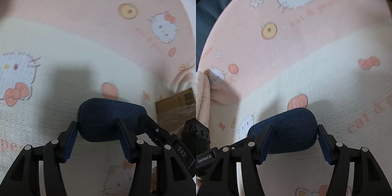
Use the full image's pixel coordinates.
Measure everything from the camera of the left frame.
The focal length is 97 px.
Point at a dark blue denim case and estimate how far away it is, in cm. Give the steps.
Position in the image: (109, 119)
Edges: (110, 140), (112, 99)
Size in the image = sqrt((112 - 110)**2 + (140 - 99)**2) = 41 px
True size ~ 6.1 cm
Depth = focal length * true size / size in the image = 97 * 6.1 / 41 = 14.4 cm
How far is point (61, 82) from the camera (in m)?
0.175
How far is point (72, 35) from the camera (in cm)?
22.1
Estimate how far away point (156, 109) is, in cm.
33.2
